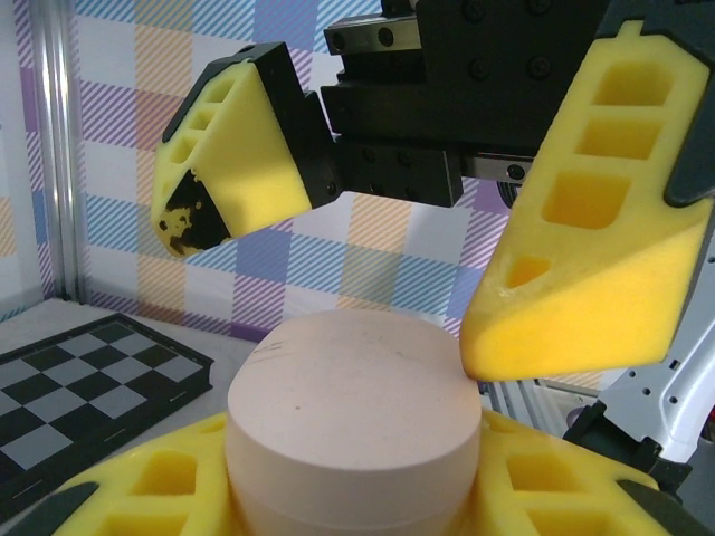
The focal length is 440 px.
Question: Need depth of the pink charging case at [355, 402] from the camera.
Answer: 2.5 in

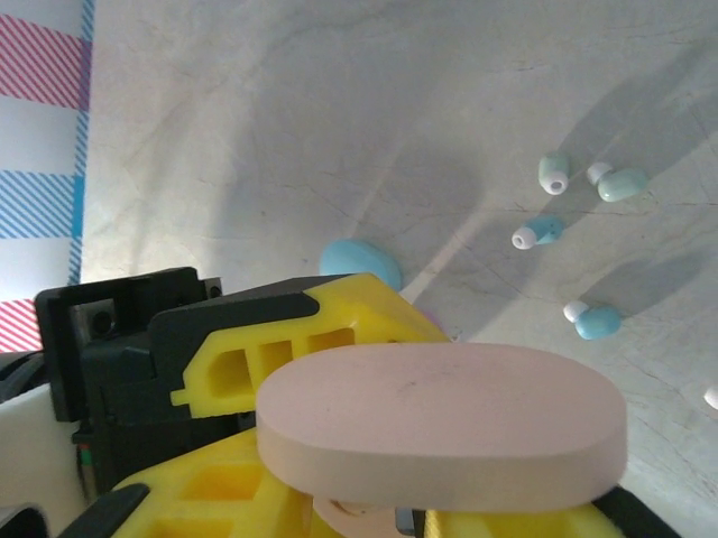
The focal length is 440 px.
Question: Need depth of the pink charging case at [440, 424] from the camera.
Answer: 2.5 in

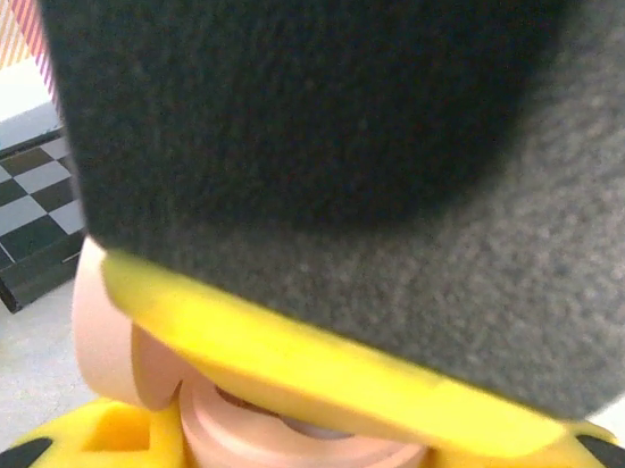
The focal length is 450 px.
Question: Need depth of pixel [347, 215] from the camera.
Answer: 1.1 in

